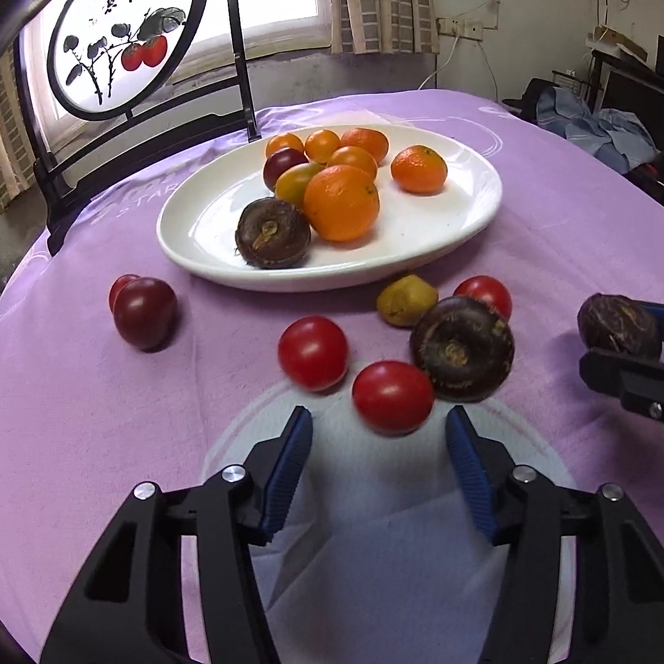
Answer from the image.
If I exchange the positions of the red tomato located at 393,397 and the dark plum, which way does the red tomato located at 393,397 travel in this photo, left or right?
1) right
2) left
2
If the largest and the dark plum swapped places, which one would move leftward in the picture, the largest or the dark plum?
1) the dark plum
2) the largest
2
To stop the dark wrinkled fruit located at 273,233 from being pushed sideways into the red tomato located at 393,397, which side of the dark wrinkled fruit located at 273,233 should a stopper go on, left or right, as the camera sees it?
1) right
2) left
1
